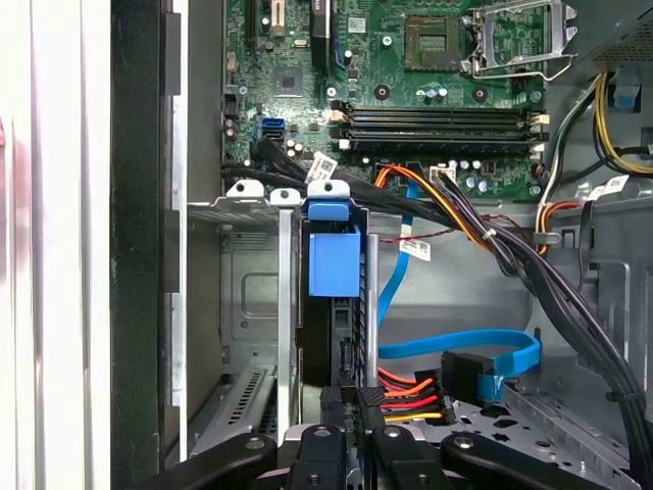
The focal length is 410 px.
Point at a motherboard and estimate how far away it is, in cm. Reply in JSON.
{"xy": [365, 84], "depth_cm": 30.9}
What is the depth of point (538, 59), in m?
0.296
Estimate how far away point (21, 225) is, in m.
0.326
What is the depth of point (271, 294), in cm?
32.1
